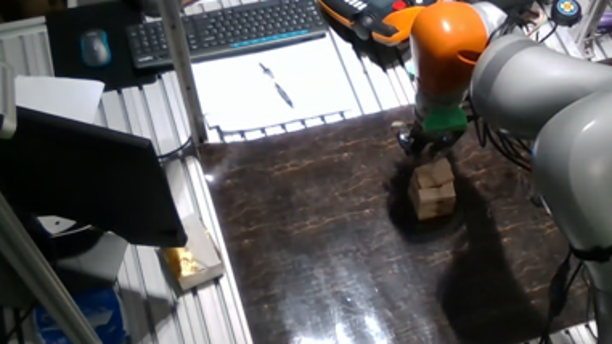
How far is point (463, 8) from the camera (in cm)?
115.1
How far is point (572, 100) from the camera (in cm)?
96.9
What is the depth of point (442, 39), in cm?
112.4
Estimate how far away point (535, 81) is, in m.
0.981
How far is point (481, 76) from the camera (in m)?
1.037
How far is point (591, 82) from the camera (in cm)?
95.2
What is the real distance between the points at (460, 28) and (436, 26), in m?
0.037
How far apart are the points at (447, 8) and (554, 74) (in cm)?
25.2
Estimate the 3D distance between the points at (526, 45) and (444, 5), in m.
0.191
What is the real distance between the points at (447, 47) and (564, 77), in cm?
23.0
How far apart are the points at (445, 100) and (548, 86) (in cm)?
31.4
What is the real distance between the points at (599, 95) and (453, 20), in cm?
31.8
